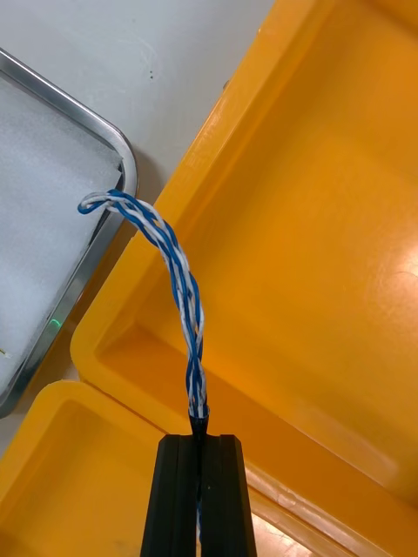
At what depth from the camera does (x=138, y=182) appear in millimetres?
227

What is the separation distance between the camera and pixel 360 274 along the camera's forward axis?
24.4cm

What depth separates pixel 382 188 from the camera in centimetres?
23.0

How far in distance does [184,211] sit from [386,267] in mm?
153

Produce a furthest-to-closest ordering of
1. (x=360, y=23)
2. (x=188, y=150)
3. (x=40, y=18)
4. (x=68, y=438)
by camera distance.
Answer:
1. (x=68, y=438)
2. (x=40, y=18)
3. (x=360, y=23)
4. (x=188, y=150)

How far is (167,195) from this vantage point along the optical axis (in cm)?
18.1

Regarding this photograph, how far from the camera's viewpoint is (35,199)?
0.841 feet

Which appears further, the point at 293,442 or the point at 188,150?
the point at 293,442

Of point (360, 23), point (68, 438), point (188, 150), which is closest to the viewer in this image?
point (188, 150)

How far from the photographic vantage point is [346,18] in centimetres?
21.1

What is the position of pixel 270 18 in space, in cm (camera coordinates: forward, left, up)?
(15.6, -3.2, 12.0)

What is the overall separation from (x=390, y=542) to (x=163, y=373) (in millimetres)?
189

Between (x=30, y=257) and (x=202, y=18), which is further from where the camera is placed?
(x=30, y=257)

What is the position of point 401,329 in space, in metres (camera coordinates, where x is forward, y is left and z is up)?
(0.249, -0.145, -0.037)

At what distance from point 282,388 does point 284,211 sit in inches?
5.37

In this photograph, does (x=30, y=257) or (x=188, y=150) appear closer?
(x=188, y=150)

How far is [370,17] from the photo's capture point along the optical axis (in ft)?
0.687

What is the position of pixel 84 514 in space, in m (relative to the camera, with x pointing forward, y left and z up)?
(0.318, 0.110, -0.222)

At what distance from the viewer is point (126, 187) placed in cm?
22.4

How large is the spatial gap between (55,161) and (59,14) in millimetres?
97

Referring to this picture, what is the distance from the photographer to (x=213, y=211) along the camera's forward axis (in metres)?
0.245

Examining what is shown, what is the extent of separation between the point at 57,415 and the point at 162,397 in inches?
2.83

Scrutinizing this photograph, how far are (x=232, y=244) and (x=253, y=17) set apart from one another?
0.148 m
